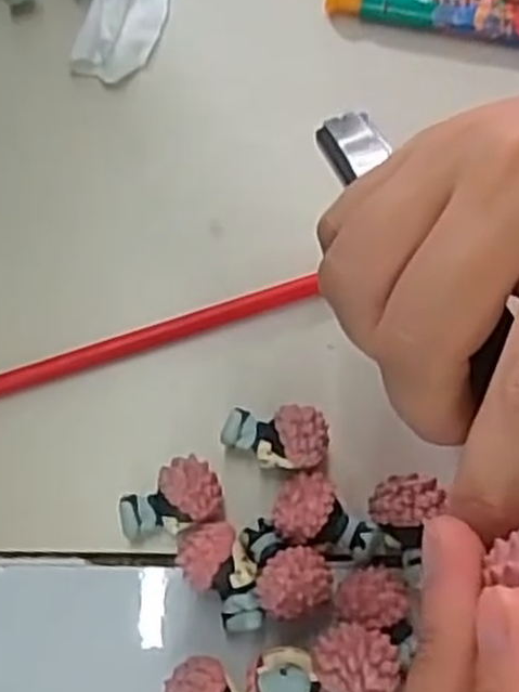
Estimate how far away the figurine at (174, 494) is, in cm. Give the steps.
Endpoints: (119, 515), (219, 480)
True size ~ 3.0 cm
Apparent size = sqrt((219 - 119)**2 + (515 - 480)**2) = 106 px
Focal length ~ 860 px
Depth = focal length * true size / apparent size = 860 * 3.0 / 106 = 24.3 cm
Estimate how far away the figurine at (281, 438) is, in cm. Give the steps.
Endpoints: (222, 428), (329, 444)
True size ~ 3.0 cm
Apparent size = sqrt((329 - 222)**2 + (444 - 428)**2) = 108 px
Depth = focal length * true size / apparent size = 860 * 3.0 / 108 = 23.9 cm
